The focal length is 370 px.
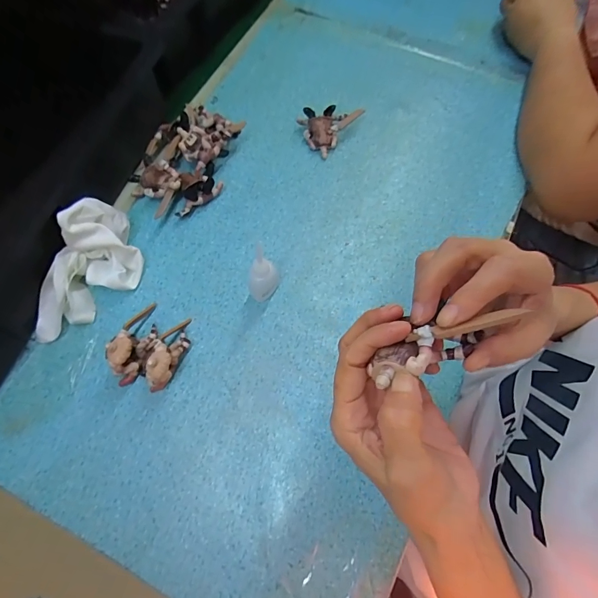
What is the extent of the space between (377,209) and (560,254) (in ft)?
1.184

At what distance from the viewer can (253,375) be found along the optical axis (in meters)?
0.376

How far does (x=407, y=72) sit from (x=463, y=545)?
1.834 ft

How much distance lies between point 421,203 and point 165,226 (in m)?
0.304

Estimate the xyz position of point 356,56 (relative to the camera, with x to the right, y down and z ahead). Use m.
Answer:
(0.082, -0.350, 0.540)

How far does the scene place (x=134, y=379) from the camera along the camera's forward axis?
1.219 ft

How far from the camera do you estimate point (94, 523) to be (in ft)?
1.080

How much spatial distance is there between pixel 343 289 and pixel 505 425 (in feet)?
0.649

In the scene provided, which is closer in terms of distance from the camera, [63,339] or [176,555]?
[176,555]

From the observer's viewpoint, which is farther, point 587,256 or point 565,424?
point 587,256

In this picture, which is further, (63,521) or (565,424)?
(63,521)

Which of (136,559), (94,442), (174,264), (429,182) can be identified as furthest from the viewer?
(429,182)

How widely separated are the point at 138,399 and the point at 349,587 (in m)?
0.252

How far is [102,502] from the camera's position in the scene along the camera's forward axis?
335 mm

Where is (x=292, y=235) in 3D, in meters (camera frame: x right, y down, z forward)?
(-0.008, -0.074, 0.434)

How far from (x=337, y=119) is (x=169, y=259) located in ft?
0.913

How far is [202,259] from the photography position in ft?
1.375

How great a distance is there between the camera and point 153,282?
0.406m

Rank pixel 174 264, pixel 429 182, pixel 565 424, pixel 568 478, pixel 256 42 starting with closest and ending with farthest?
pixel 568 478 → pixel 565 424 → pixel 174 264 → pixel 429 182 → pixel 256 42

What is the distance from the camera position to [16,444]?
0.351 m

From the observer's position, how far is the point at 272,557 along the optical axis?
320mm

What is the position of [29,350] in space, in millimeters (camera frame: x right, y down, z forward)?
(-271, 52, 377)

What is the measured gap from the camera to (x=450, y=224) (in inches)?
17.56
